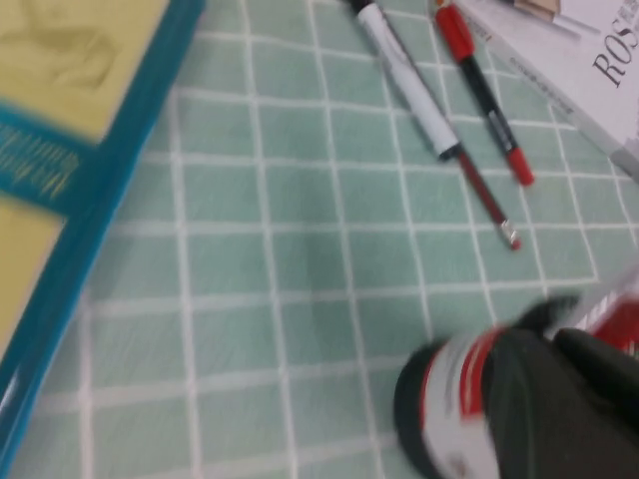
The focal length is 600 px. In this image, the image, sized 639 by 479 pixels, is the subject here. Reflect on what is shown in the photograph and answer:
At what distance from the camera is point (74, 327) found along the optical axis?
290mm

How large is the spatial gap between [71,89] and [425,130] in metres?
0.227

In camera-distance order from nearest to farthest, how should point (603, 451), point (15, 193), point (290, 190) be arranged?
1. point (603, 451)
2. point (15, 193)
3. point (290, 190)

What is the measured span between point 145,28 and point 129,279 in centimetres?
14.1

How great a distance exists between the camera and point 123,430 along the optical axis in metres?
0.283

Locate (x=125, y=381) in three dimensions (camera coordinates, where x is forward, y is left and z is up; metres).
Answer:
(0.290, 0.090, -0.064)

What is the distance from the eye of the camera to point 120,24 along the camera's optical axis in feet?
1.090

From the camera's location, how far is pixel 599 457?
0.068 metres

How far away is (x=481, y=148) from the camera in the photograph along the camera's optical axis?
430 mm

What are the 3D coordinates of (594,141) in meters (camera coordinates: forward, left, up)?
(0.472, -0.218, 0.082)

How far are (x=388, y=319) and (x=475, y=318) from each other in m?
0.061

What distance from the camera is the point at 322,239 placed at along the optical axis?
0.358 m

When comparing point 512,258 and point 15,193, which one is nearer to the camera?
point 15,193

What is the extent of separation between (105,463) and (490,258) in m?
0.260

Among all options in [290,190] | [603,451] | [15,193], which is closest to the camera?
[603,451]

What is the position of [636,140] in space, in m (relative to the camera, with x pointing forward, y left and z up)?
(0.470, -0.249, 0.083)

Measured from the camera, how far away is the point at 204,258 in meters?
0.326

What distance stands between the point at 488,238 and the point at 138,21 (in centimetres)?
25.4

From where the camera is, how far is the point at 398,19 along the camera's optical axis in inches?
17.48

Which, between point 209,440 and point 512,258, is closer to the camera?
point 209,440

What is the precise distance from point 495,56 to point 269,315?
0.282m

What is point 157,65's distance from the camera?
33.2 centimetres
